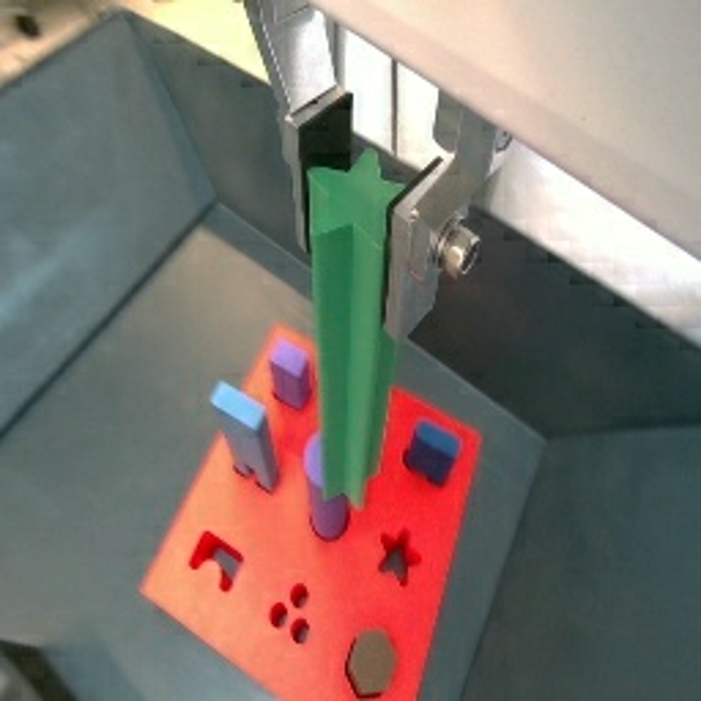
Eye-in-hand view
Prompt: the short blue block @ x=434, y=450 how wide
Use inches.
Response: 1.5

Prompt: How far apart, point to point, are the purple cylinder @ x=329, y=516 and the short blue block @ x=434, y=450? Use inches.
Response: 3.9

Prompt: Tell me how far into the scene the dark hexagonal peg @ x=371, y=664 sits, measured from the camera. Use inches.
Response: 11.5

